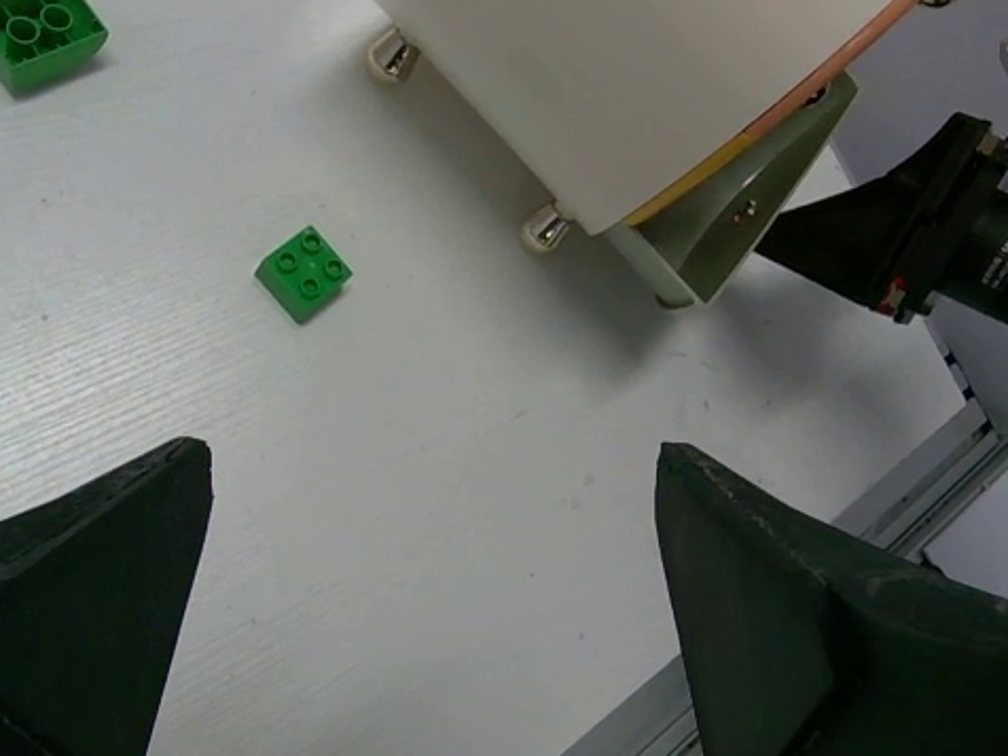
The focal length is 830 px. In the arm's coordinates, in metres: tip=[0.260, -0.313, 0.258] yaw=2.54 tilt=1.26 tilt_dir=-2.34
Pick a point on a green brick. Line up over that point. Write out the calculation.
Green brick: pixel (39, 34)
Spot straight below the gripper: (190, 572)
Offset right in the image ≈ -0.094 m
Offset up in the image ≈ 0.224 m
Image right, in the arm's axes = (cos(yaw), sin(yaw)) = (cos(2.54), sin(2.54)) = (-0.824, 0.566)
Image up, in the arm's axes = (-sin(yaw), cos(yaw)) = (-0.566, -0.824)
Move = offset right · image right + offset up · image up = -0.094 · (-0.824, 0.566) + 0.224 · (-0.566, -0.824) = (-0.049, -0.238) m
Goal = tip + move = (0.260, -0.313) + (-0.049, -0.238) = (0.211, -0.551) m
Length of the move = √((-0.049)² + (-0.238)²) = 0.243 m
Lined up already (within 0.02 m)? 0.243 ≥ 0.02, so no
